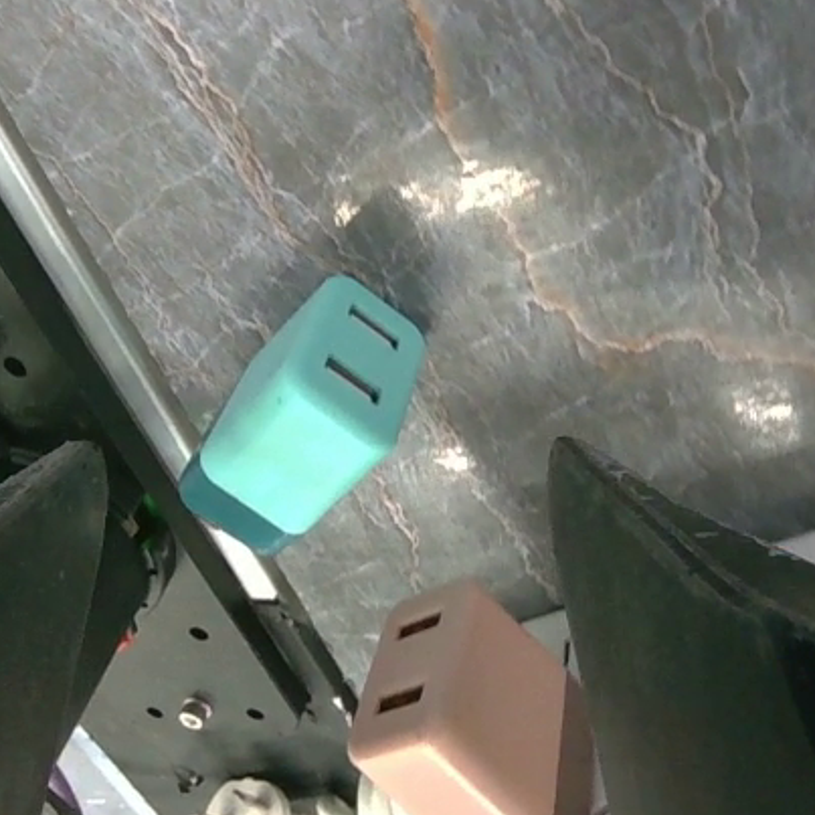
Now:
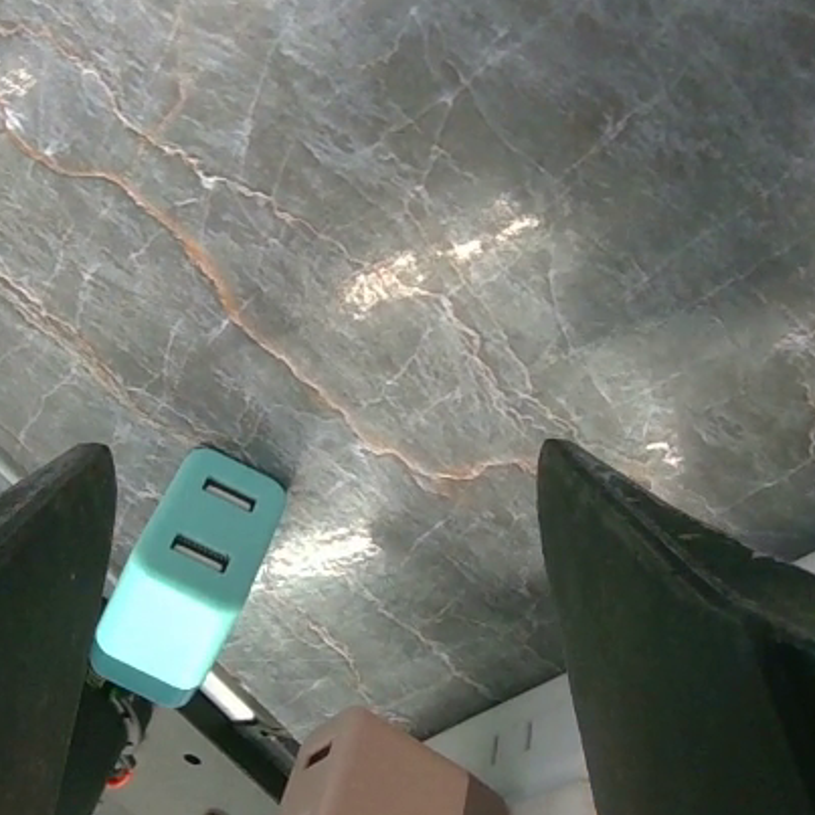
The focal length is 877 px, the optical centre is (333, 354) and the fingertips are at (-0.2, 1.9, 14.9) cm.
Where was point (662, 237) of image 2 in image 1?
out of view
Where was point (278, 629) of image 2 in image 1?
[344, 501]
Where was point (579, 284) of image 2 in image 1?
out of view
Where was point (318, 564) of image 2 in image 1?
[422, 432]
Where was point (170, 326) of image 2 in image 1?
[358, 121]
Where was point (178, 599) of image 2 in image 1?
[327, 426]
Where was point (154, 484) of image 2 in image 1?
[264, 313]
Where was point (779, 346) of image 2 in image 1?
out of view
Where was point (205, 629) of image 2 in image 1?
[347, 464]
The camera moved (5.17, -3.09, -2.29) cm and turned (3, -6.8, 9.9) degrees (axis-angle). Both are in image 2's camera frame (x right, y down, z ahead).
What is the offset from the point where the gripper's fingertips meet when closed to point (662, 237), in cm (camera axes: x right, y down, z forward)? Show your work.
In image 1: out of view, so can't triangulate
Depth ≈ 14.6 cm
Right of the camera = (x - centre x) × depth / focal length = (662 - 333) × 14.6 / 877 = 5.5 cm
Down from the camera = (y - centre y) × depth / focal length = (237 - 354) × 14.6 / 877 = -1.9 cm
Offset = (right, down, depth) - fingertips = (5.5, -1.9, 14.6) - (-0.2, 1.9, 14.9) = (5.7, -3.8, -0.3) cm
Between the fingers? no
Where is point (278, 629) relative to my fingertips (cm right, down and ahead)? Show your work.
In image 1: (344, 501)
Lens distortion: small
With the camera's turn undone = (344, 501) rotated by (-3, 6.8, -9.9) degrees = (479, 537)
Parallax in x = 479 - 278 = 201 px
Pixels from centre = 479 - 333 = 146 px
Depth = (focal length × move right - pixels from centre × move ahead) / parallax = (877 × 5.17 - 146 × (-2.29)) / 201 = (4534.09 - (-334.34)) / 201 = 4868.43 / 201 = 24.2 cm
Right of the camera = (x - centre x) × depth / focal length = (278 - 333) × 24.2 / 877 = -1.5 cm
Down from the camera = (y - centre y) × depth / focal length = (629 - 354) × 24.2 / 877 = 7.6 cm
Offset = (right, down, depth) - fingertips = (-1.5, 7.6, 24.2) - (-0.2, 1.9, 14.9) = (-1.3, 5.7, 9.3) cm
Between the fingers? no
